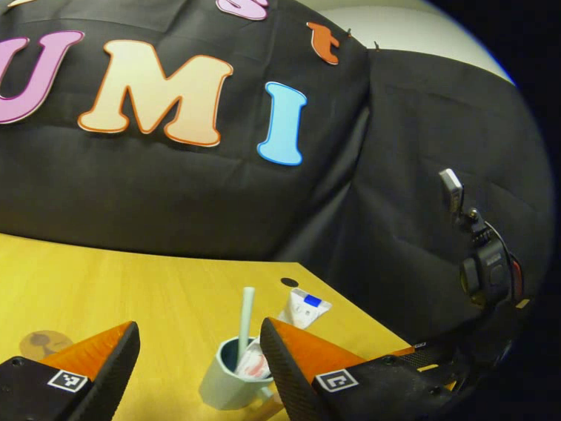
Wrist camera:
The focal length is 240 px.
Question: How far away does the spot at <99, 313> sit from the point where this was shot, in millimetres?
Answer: 257 mm

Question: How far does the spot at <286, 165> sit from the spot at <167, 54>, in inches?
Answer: 20.9 in

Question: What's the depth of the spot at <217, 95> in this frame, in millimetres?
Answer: 565 mm

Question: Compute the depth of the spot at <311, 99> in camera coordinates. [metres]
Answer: 0.776 m

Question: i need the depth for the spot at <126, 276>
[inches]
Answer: 15.8 in

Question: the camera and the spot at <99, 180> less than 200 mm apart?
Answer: no

